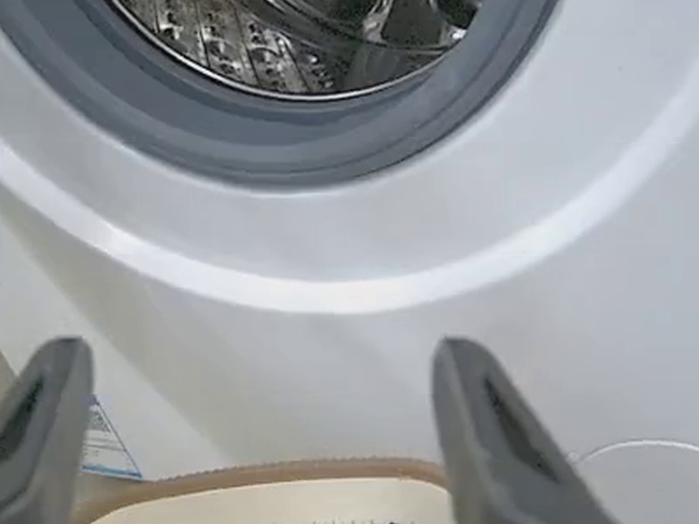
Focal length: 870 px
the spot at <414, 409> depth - 56.2 centimetres
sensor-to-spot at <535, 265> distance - 46.6 centimetres
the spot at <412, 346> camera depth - 52.8 centimetres
